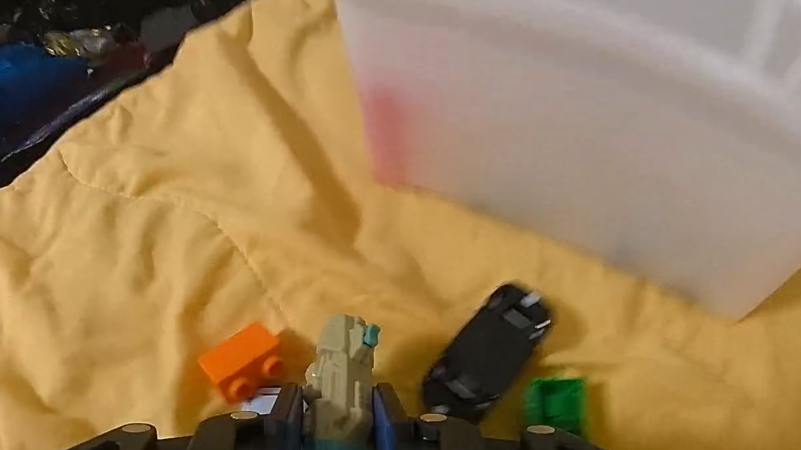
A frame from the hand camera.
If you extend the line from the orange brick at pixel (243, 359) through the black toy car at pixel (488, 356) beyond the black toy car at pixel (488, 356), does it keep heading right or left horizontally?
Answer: Right.
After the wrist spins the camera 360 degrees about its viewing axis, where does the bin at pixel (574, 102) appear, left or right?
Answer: Right.
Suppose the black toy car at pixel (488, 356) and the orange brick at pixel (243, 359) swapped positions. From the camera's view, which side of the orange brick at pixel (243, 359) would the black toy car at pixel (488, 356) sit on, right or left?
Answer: Left.
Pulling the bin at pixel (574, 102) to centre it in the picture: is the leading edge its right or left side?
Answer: Left.
